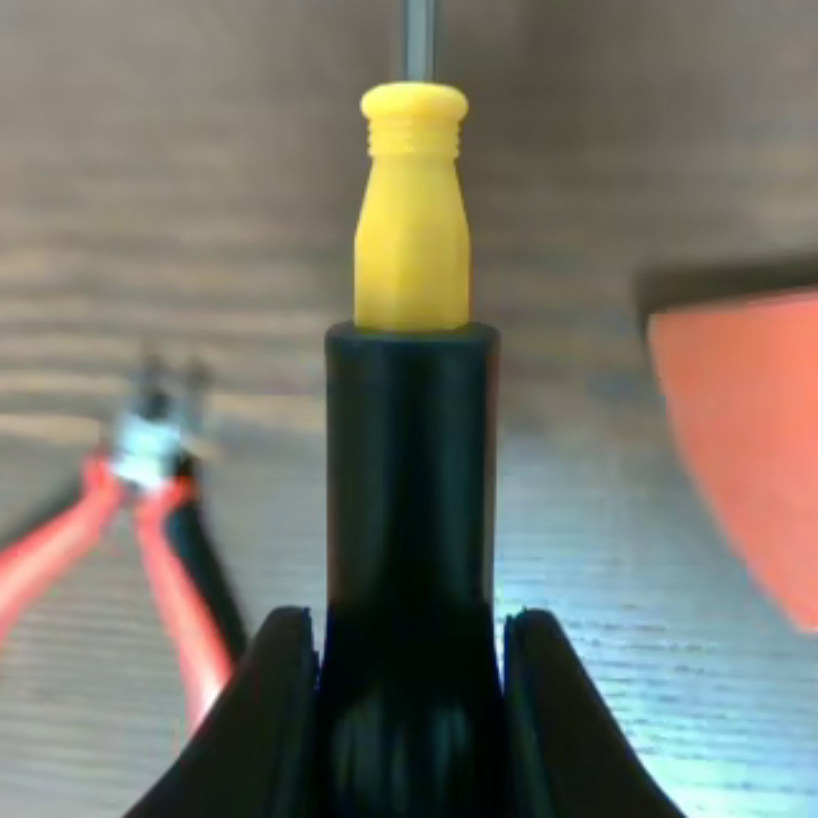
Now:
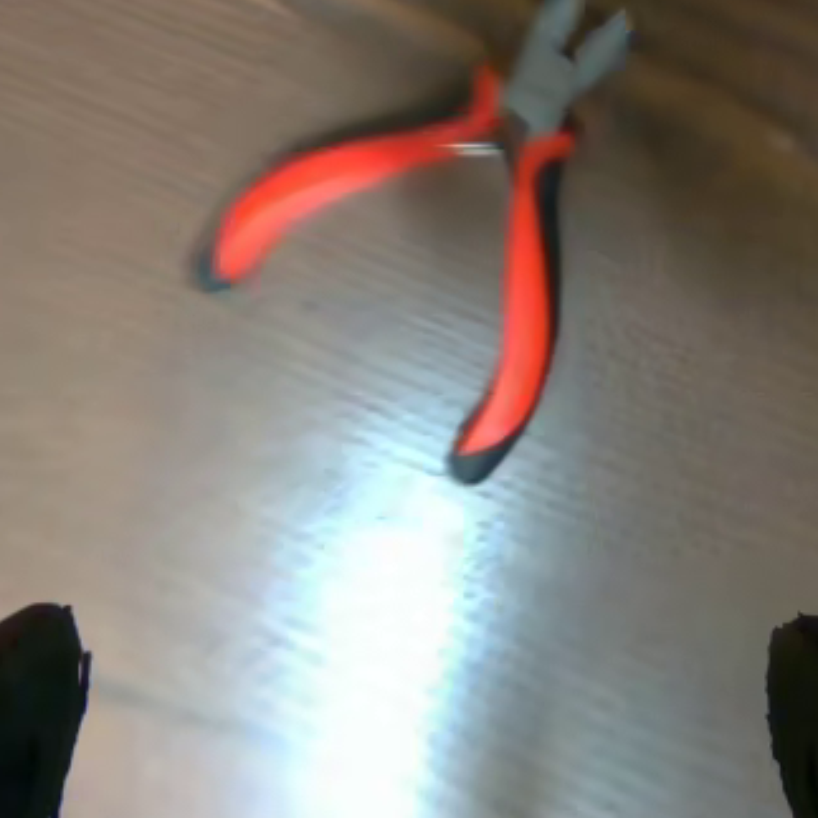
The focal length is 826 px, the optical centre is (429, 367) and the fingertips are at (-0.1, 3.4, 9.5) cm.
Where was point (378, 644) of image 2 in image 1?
out of view
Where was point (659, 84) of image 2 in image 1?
[252, 406]
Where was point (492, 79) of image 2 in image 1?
[98, 461]
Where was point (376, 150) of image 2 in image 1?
[40, 541]
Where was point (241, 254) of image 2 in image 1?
out of view
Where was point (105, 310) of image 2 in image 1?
out of view
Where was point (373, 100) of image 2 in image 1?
[33, 498]
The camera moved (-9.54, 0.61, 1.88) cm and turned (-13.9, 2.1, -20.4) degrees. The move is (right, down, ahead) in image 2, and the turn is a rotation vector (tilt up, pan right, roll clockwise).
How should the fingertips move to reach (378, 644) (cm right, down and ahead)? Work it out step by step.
Same point in image 1: out of view, so can't triangulate
Depth ~ 21.7 cm
Right of the camera = (x - centre x) * depth / focal length = (378 - 429) * 21.7 / 826 = -1.3 cm
Down from the camera = (y - centre y) * depth / focal length = (644 - 367) * 21.7 / 826 = 7.3 cm
Offset = (right, down, depth) - fingertips = (-1.3, 7.3, 21.7) - (-0.1, 3.4, 9.5) = (-1.2, 3.9, 12.2) cm
Between the fingers? no
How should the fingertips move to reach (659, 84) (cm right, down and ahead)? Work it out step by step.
Same point in image 1: (252, 406)
Lens distortion: small
Without the rotation = (252, 406) rotated by (13.9, -2.1, 20.4) degrees = (249, 134)
Disparity in x = 249 - 659 = -410 px
Pixels from centre = 249 - 429 = -180 px
Depth = (focal length * move right - pixels from centre * move ahead) / disparity = (826 * (-9.54) - (-180) * 1.88) / (-410) = (-7880.04 - (-338.4)) / (-410) = -7541.64 / (-410) = 18.4 cm
Right of the camera = (x - centre x) * depth / focal length = (659 - 429) * 18.4 / 826 = 5.1 cm
Down from the camera = (y - centre y) * depth / focal length = (84 - 367) * 18.4 / 826 = -6.3 cm
Offset = (right, down, depth) - fingertips = (5.1, -6.3, 18.4) - (-0.1, 3.4, 9.5) = (5.2, -9.7, 8.9) cm
Between the fingers? no
